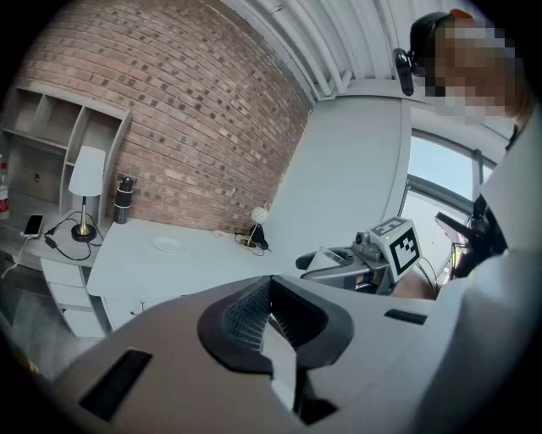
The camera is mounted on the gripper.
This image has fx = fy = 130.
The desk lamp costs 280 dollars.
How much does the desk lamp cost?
280 dollars
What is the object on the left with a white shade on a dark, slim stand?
a table lamp
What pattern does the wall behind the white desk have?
a brick pattern
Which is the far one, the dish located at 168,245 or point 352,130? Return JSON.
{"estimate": "point 352,130"}
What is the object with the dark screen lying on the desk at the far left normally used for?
making calls and messaging
